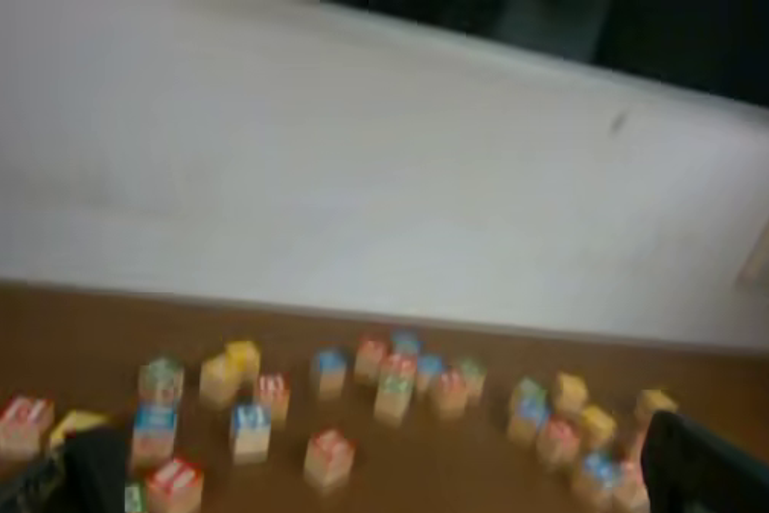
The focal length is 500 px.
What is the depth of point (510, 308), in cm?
77.5
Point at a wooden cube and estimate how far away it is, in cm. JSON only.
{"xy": [157, 417], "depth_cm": 41.6}
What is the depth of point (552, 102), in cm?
64.1
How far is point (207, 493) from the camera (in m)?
0.397
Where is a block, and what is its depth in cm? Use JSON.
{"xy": [174, 484], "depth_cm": 36.1}
